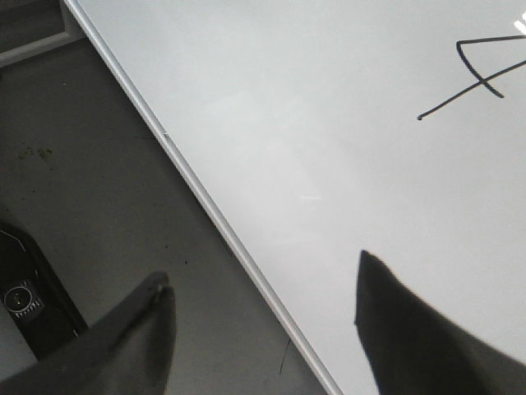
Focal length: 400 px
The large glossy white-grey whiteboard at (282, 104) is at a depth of 15.4 inches.
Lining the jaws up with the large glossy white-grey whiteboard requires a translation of 0.6 inches to the right and 0.3 inches up.
